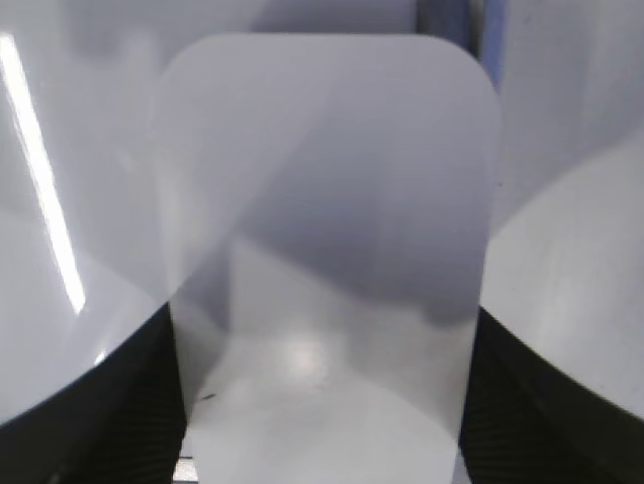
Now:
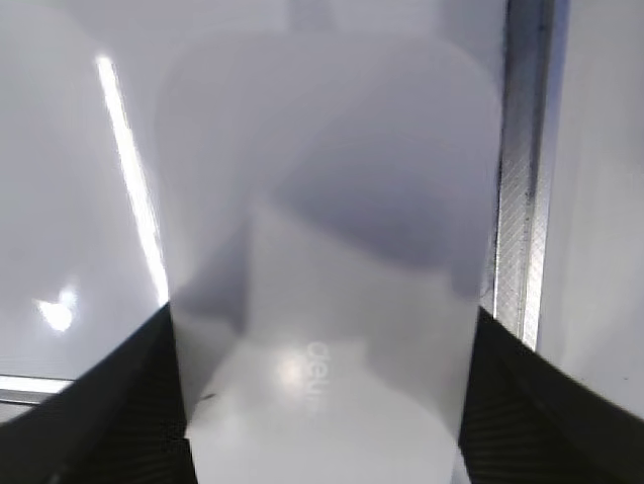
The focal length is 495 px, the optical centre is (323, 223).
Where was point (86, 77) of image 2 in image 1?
out of view
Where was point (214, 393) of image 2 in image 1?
moved
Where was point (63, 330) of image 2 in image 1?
out of view
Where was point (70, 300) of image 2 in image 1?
out of view
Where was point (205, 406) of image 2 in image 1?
moved
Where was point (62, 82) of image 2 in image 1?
out of view
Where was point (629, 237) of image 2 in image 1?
[604, 208]
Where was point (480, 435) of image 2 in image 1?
on the gripper
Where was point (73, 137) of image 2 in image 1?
out of view
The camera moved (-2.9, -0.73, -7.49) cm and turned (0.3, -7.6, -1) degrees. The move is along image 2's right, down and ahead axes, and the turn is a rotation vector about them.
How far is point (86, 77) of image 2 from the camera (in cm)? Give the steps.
In image 1: out of view, so can't triangulate
Estimated depth ≈ 20.4 cm
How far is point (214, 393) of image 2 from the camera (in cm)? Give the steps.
In image 1: it moved, so can't triangulate
Estimated depth ≈ 10.2 cm
